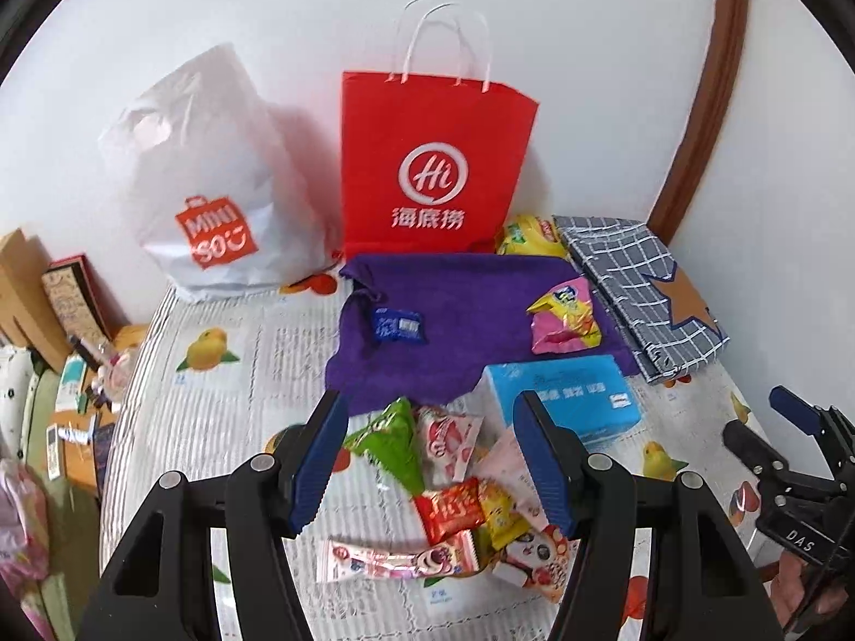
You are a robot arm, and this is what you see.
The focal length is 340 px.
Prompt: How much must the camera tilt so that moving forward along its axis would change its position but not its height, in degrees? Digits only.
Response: 45

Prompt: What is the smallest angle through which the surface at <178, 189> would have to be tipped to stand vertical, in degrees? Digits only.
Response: 18

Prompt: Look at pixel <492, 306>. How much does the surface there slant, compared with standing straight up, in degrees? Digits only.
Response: 89

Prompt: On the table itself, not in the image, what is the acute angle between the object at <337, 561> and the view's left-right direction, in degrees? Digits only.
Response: 7

